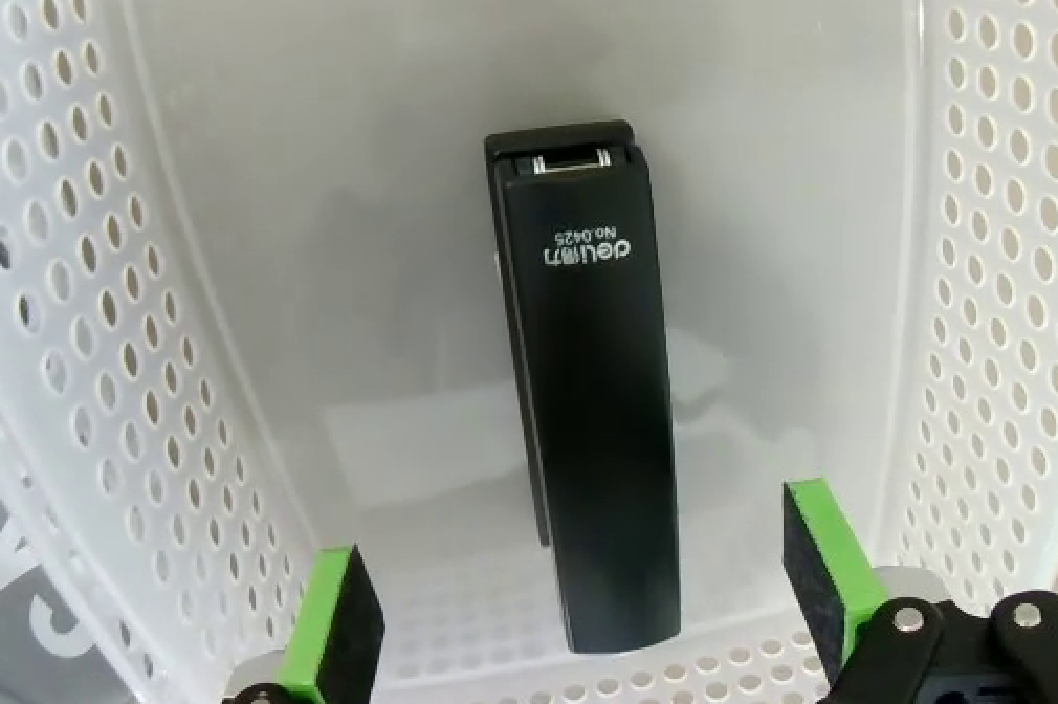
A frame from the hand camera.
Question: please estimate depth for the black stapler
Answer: 6 inches

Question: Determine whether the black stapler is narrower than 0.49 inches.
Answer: no

